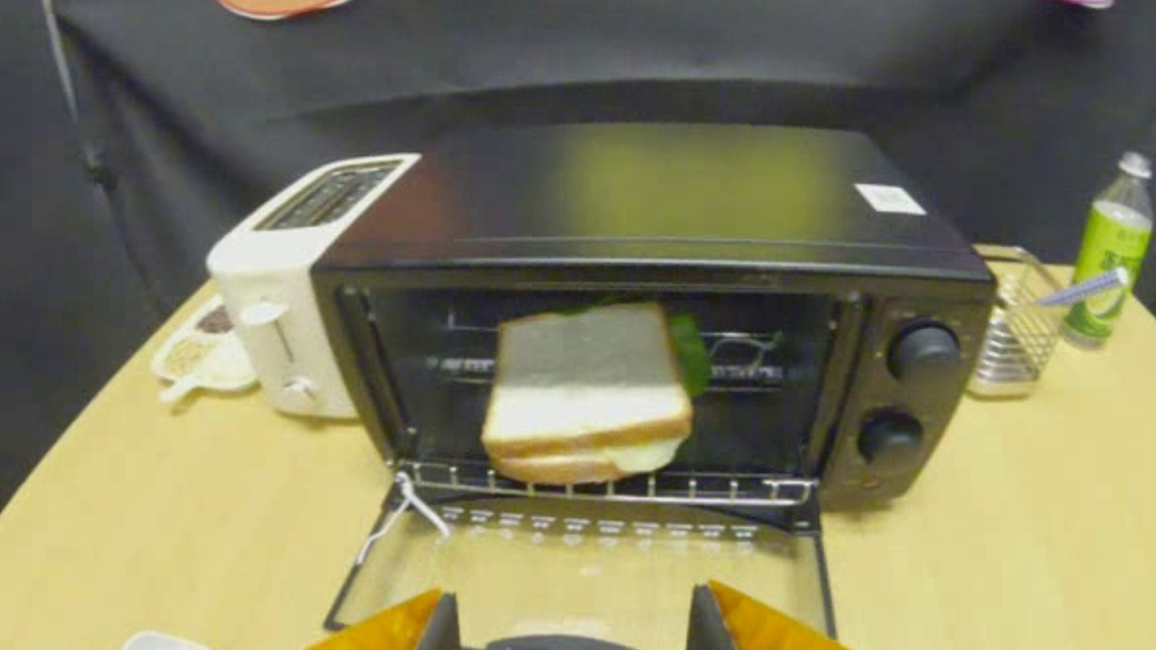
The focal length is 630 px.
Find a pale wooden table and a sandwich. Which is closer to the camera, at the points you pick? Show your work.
Pale wooden table: pixel (1072, 576), depth ≈ 27.4 cm
Sandwich: pixel (587, 392), depth ≈ 31.7 cm
Depths: 27.4 < 31.7
Closer: pale wooden table
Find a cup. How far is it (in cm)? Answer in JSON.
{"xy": [200, 353], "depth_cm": 51.2}
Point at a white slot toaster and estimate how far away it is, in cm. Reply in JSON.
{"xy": [282, 294], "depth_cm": 37.0}
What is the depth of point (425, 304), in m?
0.34
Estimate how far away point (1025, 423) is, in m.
0.39
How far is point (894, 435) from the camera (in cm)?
27.9
